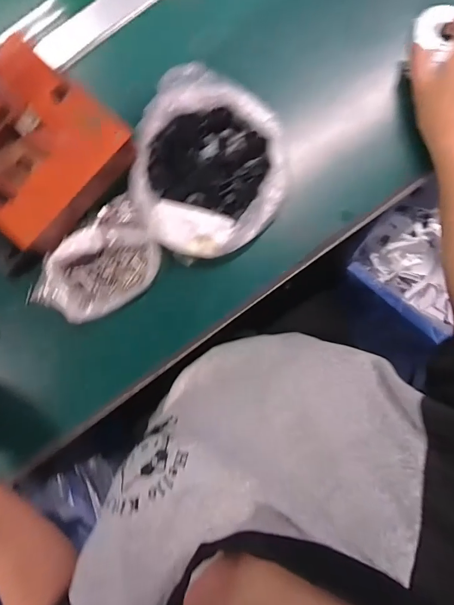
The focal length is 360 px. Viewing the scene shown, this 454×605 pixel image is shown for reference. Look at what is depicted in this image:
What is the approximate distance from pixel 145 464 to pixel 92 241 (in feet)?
0.770

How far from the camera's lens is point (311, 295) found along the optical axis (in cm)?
60.8

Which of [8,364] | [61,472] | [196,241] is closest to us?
[196,241]

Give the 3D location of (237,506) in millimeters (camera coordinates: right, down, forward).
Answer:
(7, 142, 250)

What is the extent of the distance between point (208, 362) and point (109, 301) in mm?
134

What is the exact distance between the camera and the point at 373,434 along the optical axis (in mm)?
238

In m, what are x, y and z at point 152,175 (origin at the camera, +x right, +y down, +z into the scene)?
(-0.082, -0.140, 0.394)

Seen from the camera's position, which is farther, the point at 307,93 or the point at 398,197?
the point at 307,93

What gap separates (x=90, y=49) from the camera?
0.420 m

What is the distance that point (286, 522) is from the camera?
22.5 centimetres

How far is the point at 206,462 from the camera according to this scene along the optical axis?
28.0 cm

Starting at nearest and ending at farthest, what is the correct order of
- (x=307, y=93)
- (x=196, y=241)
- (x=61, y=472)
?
(x=196, y=241) → (x=307, y=93) → (x=61, y=472)

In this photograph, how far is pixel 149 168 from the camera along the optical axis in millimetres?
392

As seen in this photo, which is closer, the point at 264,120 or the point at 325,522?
the point at 325,522

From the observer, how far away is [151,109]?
0.384 metres

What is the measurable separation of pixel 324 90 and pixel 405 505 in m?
0.504

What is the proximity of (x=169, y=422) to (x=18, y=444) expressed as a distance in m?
0.235

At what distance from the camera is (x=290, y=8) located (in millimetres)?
450

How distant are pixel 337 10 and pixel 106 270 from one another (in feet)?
1.409

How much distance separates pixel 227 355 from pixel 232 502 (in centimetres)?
17.4

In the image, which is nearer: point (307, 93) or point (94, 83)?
point (94, 83)

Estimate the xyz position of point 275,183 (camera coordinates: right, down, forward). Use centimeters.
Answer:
(5.4, -13.2, 39.5)

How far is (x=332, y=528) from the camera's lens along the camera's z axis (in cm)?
20.7
